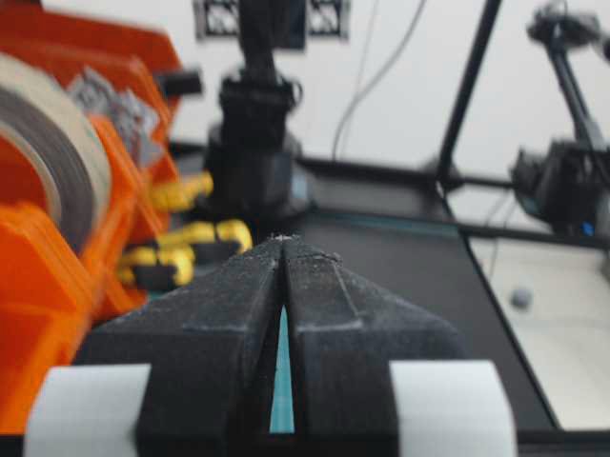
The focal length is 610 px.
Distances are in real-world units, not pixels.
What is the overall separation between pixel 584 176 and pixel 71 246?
2.297 feet

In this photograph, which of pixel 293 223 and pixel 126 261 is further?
pixel 293 223

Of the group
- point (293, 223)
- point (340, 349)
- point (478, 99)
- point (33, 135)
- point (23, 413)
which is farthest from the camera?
point (478, 99)

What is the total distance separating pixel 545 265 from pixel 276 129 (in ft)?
5.46

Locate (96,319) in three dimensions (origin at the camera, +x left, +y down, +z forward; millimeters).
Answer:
(118, 57, 362)

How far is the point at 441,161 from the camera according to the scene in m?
0.94

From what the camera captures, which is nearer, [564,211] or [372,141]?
[564,211]

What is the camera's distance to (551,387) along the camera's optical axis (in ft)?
5.18

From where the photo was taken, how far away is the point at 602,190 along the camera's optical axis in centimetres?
78.0

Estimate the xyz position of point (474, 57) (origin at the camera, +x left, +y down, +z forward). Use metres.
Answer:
(-0.268, -0.249, 0.897)

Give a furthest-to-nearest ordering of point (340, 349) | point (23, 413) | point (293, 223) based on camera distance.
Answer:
point (293, 223) > point (23, 413) > point (340, 349)

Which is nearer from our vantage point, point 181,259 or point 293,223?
point 181,259

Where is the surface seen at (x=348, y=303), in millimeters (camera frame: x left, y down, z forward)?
(-8, 12, 90)

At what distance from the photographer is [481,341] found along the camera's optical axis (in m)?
0.64

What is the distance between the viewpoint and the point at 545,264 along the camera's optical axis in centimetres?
211.6

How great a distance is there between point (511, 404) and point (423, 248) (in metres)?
0.26

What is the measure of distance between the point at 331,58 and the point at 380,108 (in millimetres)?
216

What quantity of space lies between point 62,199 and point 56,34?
9.05 inches

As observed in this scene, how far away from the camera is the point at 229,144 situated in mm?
731

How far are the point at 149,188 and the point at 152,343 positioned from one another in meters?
0.45

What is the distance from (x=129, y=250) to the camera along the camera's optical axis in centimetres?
41.3

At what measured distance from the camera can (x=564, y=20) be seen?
2.724 ft

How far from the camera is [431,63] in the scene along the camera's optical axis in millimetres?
1710
